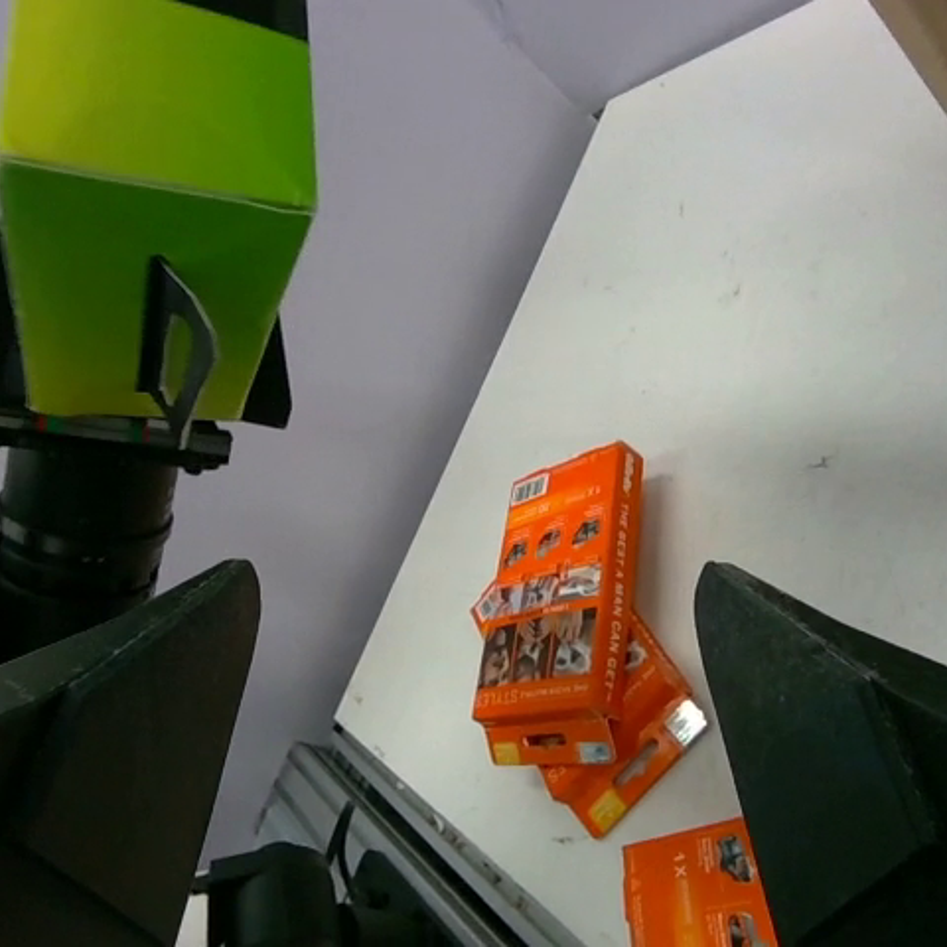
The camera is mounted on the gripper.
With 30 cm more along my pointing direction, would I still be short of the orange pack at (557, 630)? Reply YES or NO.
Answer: NO.
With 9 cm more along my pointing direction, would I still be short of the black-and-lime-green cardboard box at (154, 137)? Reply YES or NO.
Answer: NO.
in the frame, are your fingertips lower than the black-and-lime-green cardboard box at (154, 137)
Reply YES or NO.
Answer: YES.
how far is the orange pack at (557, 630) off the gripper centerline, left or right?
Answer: Right by 5 cm.
